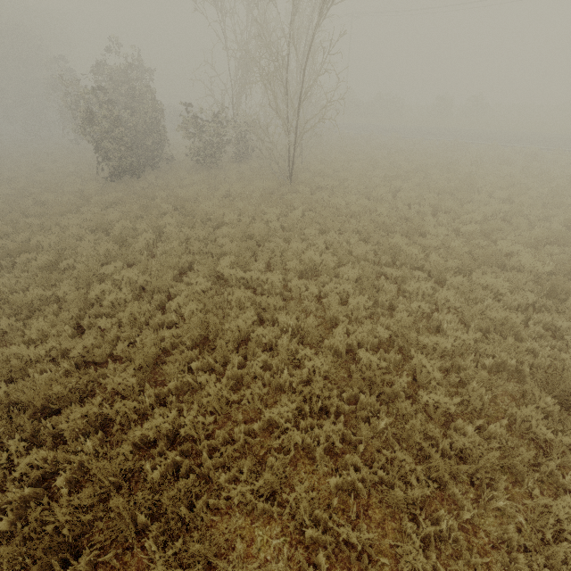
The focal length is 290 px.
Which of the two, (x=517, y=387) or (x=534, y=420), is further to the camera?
(x=517, y=387)

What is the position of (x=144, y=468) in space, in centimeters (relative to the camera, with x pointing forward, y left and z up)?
(438, 217, -281)

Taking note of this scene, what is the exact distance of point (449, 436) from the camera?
4395 mm

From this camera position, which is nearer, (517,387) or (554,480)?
(554,480)

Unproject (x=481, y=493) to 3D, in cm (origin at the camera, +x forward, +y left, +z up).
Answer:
(391, -268, -285)

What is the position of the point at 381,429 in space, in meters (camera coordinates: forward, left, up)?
(4.58, -1.54, -2.31)

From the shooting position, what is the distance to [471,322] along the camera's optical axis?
6289 millimetres

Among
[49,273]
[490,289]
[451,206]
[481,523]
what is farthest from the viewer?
[451,206]

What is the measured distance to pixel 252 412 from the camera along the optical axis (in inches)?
200

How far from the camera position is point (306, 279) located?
8453 millimetres

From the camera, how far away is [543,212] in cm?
1056

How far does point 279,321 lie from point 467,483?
4218 mm

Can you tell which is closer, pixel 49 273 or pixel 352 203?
pixel 49 273

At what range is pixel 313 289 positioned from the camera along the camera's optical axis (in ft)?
24.1

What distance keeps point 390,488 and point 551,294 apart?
6.37 meters

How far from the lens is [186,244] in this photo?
9.98 metres

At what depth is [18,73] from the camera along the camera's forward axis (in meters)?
34.1

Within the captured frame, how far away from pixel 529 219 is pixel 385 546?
1222 centimetres

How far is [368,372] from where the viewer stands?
4.88 metres

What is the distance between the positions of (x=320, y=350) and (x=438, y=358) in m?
2.28

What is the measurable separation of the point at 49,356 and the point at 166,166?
16636 millimetres

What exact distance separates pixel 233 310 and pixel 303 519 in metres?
4.29

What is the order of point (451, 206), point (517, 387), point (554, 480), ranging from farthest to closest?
point (451, 206)
point (517, 387)
point (554, 480)
